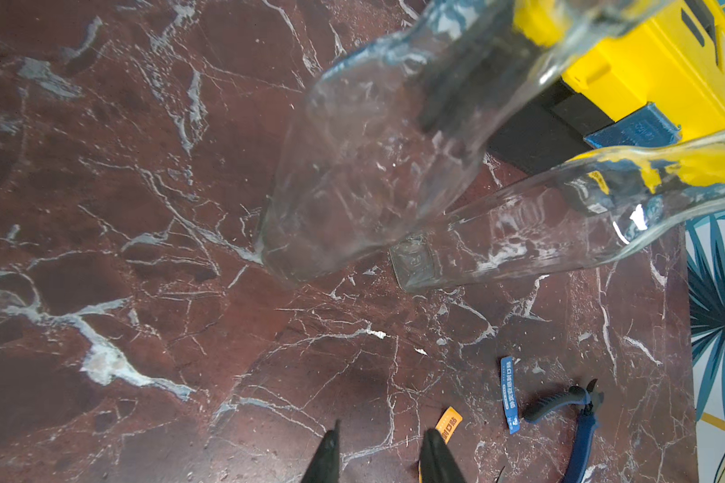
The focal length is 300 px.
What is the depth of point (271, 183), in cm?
26.2
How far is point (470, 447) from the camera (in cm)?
32.5
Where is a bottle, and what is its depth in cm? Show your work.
Location: (585, 213)
Opposite edges: (596, 149), (623, 257)
Span in pixels = sqrt((623 - 596)^2 + (257 - 149)^2) = 111 px
True span: about 5.1 cm
Distance = focal length * true span / span in pixels = 300 * 5.1 / 111 = 13.8 cm
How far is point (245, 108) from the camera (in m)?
0.26
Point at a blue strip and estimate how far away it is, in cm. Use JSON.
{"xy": [506, 364], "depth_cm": 36.0}
